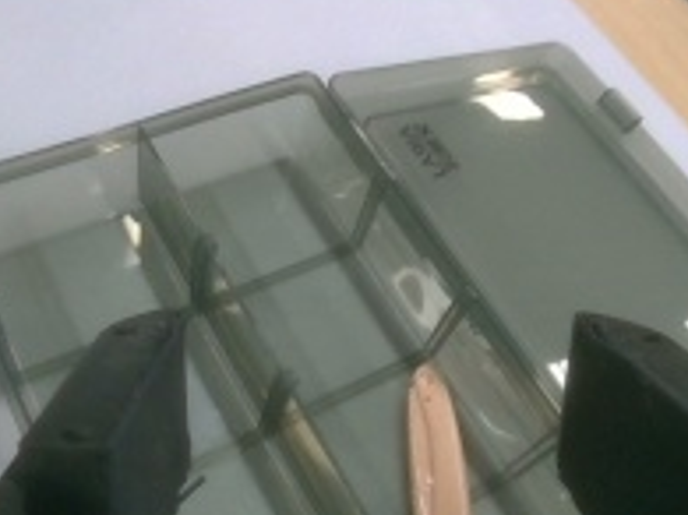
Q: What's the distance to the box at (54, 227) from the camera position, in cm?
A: Roughly 25.5 cm
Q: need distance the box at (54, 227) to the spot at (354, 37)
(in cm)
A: Roughly 16.3 cm
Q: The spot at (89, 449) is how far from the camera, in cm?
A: Roughly 6.7 cm
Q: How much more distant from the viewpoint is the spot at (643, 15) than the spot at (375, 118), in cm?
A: Roughly 12.1 cm
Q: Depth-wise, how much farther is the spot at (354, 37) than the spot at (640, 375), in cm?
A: Roughly 26.4 cm
